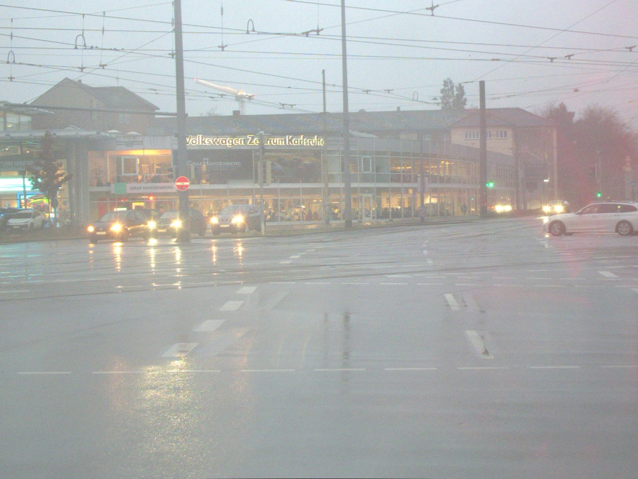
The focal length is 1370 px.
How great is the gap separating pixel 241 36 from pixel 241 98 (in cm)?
254

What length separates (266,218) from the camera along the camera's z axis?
188 feet

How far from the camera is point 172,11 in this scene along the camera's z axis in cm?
5664

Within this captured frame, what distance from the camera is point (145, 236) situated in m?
57.1

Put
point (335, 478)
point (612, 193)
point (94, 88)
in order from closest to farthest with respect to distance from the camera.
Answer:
point (335, 478), point (94, 88), point (612, 193)

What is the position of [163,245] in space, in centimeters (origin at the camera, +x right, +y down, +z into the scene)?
(-649, 26, 5691)

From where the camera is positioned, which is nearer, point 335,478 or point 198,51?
point 335,478

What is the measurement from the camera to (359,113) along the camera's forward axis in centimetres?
7855

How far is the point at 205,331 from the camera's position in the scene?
187 ft

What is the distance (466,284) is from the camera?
993 inches

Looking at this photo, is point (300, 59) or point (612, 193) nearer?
point (300, 59)

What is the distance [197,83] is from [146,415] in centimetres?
4737

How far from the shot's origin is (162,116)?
56821mm

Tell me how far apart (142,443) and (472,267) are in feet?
69.9

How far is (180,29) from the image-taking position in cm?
5640

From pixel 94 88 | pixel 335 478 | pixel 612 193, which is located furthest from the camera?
pixel 612 193

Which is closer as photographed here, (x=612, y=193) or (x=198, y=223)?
(x=198, y=223)

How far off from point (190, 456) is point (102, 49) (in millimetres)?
49193

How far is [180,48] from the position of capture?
5656 centimetres

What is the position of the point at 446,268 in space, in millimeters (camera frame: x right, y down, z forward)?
(2781, 623, 29987)

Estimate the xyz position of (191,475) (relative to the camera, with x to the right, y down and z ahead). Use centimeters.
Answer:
(-74, 136, 792)

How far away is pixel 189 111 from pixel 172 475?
4980 cm

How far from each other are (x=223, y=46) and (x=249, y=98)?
2394mm
